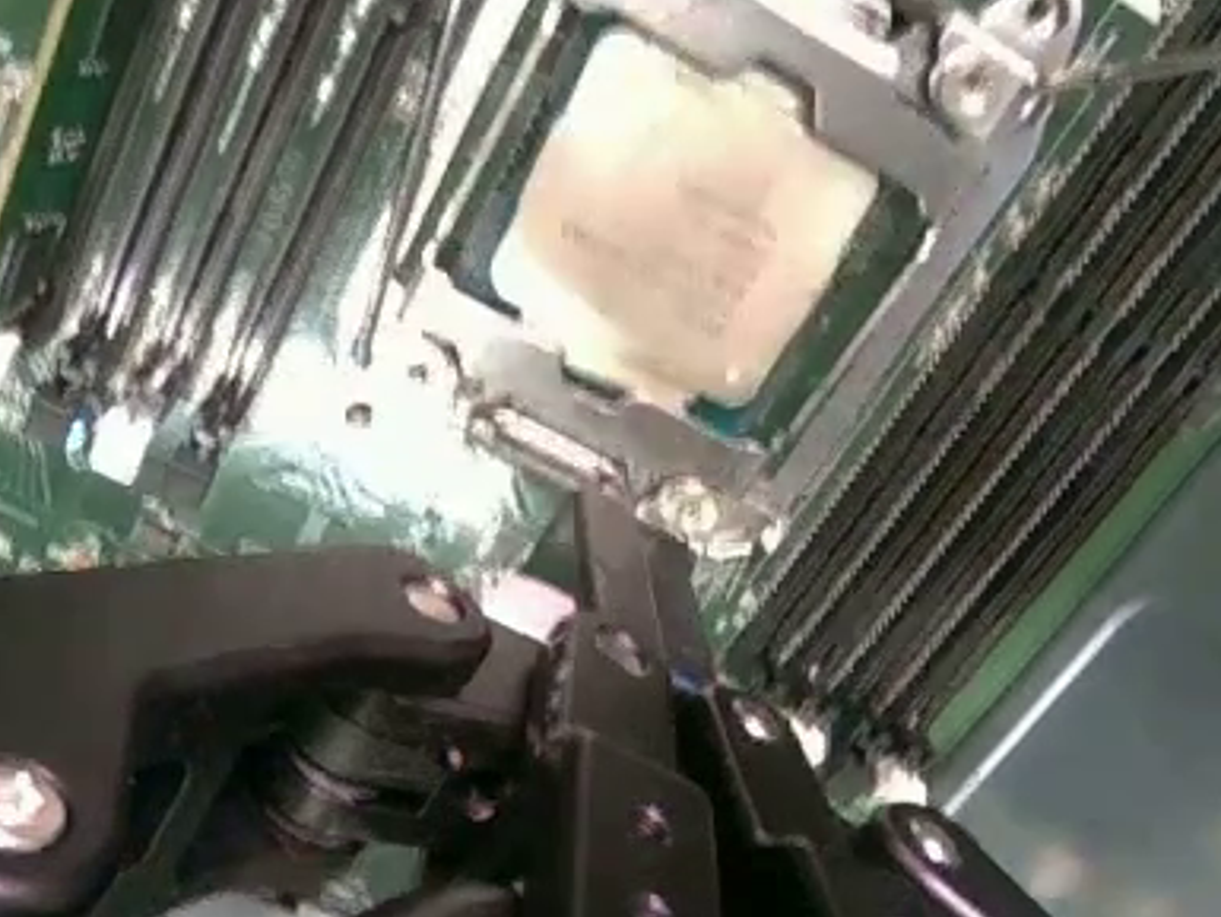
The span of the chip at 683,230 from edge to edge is 0.044 meters.
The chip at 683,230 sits 0.173 meters from the camera.
